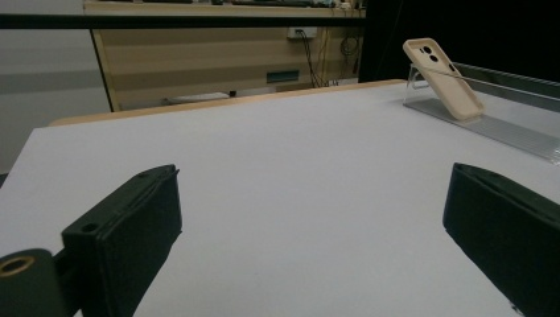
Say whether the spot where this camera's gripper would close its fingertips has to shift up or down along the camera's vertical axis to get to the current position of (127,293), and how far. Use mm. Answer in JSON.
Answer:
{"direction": "down", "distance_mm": 23}

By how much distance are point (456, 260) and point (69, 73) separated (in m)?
1.479

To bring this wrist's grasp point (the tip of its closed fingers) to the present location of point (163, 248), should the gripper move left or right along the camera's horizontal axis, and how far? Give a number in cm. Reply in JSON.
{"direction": "left", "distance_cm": 4.2}

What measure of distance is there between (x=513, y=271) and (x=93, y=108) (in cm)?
154.5

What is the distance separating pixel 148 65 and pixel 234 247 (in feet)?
4.499

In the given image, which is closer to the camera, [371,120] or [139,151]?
[139,151]

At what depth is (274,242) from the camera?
220 mm

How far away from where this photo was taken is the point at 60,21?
0.880 meters

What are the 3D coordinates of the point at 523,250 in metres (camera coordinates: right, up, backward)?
(0.059, -0.022, -0.069)

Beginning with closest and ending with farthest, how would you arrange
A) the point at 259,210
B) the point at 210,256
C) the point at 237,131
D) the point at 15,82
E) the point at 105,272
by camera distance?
1. the point at 105,272
2. the point at 210,256
3. the point at 259,210
4. the point at 237,131
5. the point at 15,82

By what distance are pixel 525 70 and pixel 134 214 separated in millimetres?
1348

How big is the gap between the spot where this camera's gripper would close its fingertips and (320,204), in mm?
155

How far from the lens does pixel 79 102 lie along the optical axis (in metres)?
1.257

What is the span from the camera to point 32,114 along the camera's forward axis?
1.194m

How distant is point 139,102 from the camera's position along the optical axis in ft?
4.610

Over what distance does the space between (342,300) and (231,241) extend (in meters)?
0.090

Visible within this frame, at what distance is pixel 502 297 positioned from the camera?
0.604 feet

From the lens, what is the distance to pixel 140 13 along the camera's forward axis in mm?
1189

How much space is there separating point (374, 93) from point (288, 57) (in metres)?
1.171

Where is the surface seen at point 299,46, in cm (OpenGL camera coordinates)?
(10.7, 64.7, -165.7)

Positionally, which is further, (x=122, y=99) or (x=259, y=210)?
(x=122, y=99)

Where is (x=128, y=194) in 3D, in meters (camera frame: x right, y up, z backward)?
(-0.039, -0.009, -0.073)

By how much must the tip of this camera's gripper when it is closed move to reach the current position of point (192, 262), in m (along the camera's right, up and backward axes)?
(-0.072, -0.065, -0.087)

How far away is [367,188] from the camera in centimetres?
28.7

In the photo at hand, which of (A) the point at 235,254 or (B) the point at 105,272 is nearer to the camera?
(B) the point at 105,272

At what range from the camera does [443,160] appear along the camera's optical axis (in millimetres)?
344

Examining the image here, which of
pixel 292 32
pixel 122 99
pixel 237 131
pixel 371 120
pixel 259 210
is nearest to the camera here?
pixel 259 210
